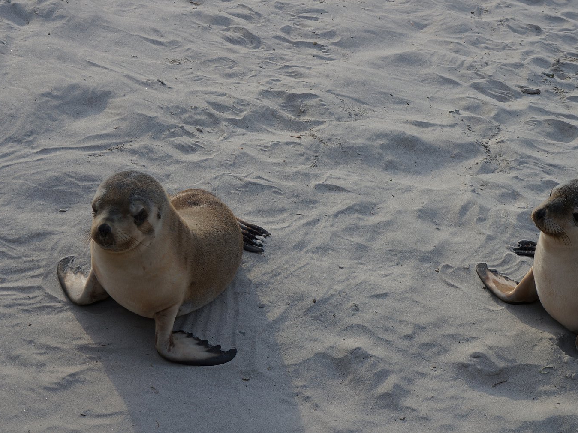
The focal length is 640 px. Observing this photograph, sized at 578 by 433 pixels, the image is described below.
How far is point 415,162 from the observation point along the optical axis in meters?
5.78

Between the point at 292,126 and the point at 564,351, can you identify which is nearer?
the point at 564,351

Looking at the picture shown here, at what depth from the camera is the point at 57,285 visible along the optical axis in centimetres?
386

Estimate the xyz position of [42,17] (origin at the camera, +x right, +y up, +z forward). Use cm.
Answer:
(-255, 206, 654)

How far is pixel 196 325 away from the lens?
152 inches

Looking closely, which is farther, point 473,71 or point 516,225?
point 473,71

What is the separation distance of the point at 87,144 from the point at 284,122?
72.6 inches

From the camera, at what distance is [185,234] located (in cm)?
377

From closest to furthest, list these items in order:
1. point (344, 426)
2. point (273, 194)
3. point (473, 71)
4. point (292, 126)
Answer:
point (344, 426)
point (273, 194)
point (292, 126)
point (473, 71)

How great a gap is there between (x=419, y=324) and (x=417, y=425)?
0.82 metres

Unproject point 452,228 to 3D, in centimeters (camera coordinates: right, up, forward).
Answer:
(128, -9, 501)

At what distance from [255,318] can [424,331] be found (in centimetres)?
105

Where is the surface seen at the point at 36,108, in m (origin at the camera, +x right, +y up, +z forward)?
(-2.12, 0.91, 5.30)

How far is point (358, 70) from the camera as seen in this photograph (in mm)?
7046

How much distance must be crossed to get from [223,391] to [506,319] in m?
1.99

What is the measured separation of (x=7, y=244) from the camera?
4.03 m

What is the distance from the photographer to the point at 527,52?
8143mm

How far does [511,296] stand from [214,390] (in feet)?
7.09

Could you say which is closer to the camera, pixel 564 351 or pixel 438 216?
pixel 564 351

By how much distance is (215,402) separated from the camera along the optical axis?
326 centimetres

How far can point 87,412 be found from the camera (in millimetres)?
3065

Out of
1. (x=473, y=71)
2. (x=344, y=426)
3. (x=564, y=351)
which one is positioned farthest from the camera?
(x=473, y=71)

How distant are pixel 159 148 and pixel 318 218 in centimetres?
145
